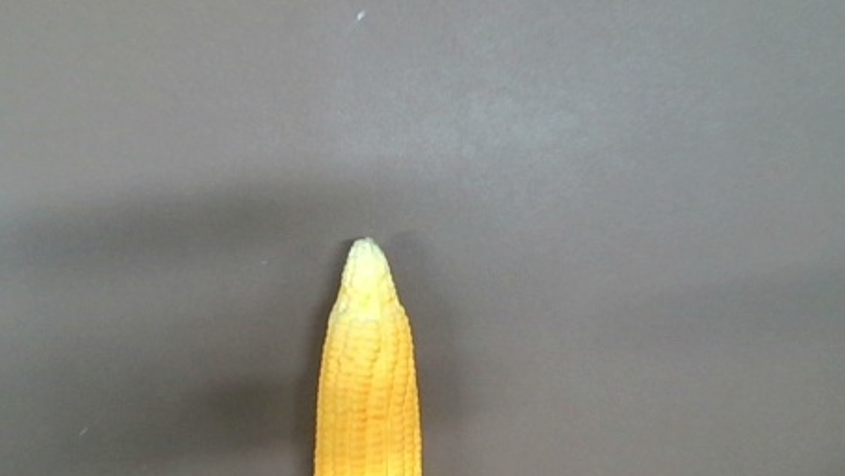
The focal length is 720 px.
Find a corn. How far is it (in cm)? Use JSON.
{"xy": [370, 434], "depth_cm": 30.7}
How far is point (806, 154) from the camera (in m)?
0.34
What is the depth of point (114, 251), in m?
0.33
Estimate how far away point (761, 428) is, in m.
0.35
